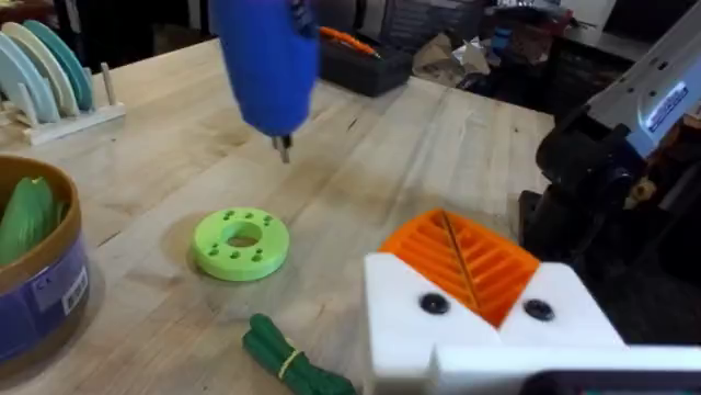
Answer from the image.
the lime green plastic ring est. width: 87 mm
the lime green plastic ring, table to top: 22 mm
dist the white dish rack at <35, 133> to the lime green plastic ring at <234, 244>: 305 mm
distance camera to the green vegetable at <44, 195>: 275 mm
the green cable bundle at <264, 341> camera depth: 300 mm
